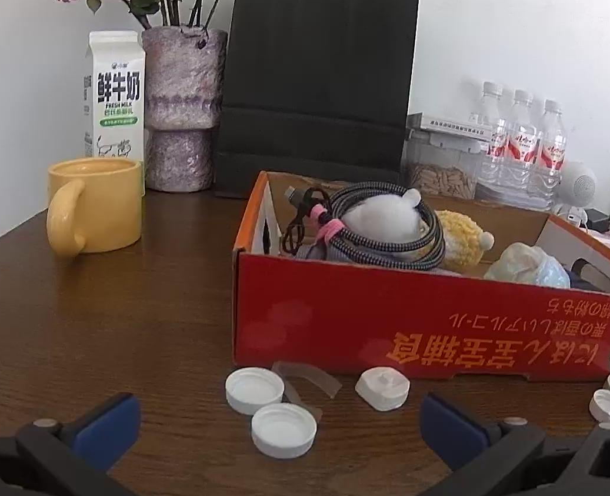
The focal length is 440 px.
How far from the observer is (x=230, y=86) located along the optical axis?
1.871 ft

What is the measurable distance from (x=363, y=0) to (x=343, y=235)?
420 mm

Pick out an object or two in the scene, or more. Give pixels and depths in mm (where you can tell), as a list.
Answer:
- yellow mug [95,212]: 364 mm
- coiled braided cable [376,236]
- red cardboard box [430,330]: 234 mm

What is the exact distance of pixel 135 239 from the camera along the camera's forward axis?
0.414 meters

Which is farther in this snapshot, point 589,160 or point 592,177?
point 589,160

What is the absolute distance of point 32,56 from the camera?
0.628 meters

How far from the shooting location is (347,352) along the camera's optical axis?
23.8 centimetres

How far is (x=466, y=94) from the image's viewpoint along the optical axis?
67.8cm

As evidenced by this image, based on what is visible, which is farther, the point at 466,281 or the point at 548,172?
the point at 548,172

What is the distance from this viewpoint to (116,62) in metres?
0.495

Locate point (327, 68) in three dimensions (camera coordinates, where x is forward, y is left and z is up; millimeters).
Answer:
(564, -32, 245)

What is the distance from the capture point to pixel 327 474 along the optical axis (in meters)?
0.176

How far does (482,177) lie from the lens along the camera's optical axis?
673mm

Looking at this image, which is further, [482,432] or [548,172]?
[548,172]

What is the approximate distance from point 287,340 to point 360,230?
0.104m

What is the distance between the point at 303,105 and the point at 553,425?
49.3 cm

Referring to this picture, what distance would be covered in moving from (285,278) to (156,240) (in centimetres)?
25.2

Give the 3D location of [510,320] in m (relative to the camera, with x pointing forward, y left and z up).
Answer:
(0.233, -0.120, -0.040)
